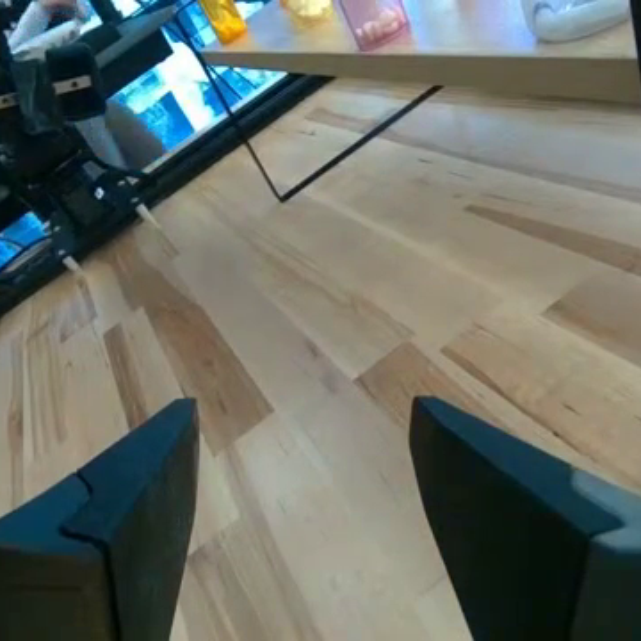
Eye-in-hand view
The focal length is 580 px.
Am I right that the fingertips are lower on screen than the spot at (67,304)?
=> Yes.
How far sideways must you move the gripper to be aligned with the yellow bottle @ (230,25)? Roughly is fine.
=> Close to 3 centimeters left.
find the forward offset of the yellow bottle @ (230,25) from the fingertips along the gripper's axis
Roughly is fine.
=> The yellow bottle @ (230,25) is 37 centimeters ahead.
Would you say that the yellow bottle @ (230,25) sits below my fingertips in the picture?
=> No.
